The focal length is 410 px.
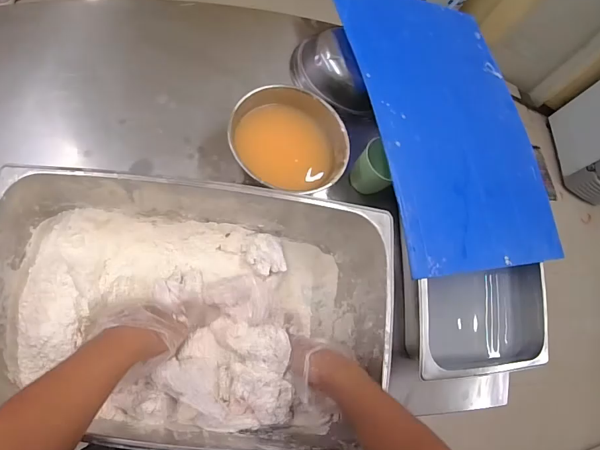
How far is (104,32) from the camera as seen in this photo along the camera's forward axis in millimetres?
705

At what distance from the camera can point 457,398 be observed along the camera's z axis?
1.21 metres

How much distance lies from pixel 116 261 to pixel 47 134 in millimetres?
279

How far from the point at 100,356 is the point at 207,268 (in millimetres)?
237

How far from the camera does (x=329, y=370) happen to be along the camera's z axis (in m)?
0.46

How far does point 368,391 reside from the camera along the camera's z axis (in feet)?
1.44

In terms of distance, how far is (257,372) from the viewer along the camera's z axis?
1.567 feet

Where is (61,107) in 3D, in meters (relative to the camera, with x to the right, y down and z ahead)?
(-0.411, -0.226, 0.621)

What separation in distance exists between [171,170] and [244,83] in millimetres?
244

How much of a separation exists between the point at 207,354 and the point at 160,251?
0.594 feet

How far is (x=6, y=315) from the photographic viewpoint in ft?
1.40

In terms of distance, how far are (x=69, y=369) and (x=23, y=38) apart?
735 millimetres

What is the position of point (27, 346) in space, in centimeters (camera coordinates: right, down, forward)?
(-34.7, 15.5, 42.3)

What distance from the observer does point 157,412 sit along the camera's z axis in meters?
0.43

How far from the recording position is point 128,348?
376mm

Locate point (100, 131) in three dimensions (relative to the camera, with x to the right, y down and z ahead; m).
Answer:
(-0.329, -0.168, 0.624)

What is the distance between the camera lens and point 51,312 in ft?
1.43
